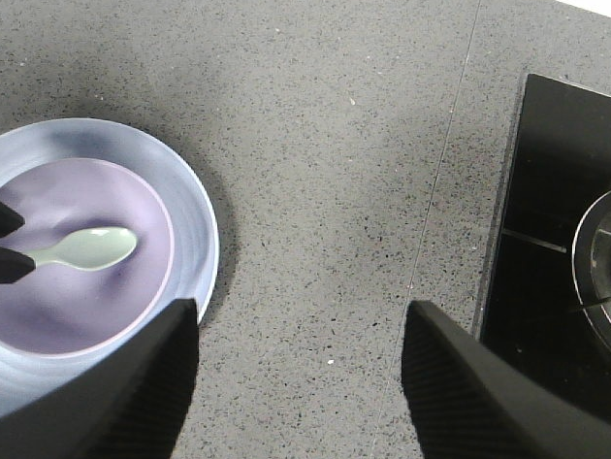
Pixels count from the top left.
Question: How far into the scene is the spot at pixel (259, 388), counting from the camera? Give it in centimetres. Tell me briefly.
Answer: Around 35.3 cm.

Question: How far is the spot at pixel (316, 55) from where the picture was taken? Give it in centimetres. Tell me briefly.
Answer: Somewhere near 46.0 cm.

Question: Give me the depth of the spot at pixel (497, 336). Give it in centimetres. Tell me briefly.
Answer: Depth: 37.7 cm.

Question: Could you estimate how far the spot at pixel (352, 205) is from the camera? Give it in centimetres. Tell me briefly.
Answer: Somewhere near 40.9 cm.

